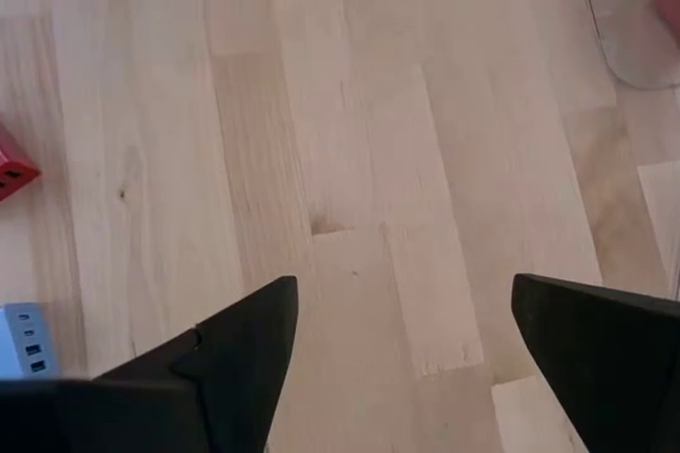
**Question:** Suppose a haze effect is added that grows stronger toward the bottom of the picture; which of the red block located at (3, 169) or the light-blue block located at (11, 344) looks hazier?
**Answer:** the light-blue block

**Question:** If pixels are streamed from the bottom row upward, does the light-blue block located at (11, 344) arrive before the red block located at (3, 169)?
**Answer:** yes

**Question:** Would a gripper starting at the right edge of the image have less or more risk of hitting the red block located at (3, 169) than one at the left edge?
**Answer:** less

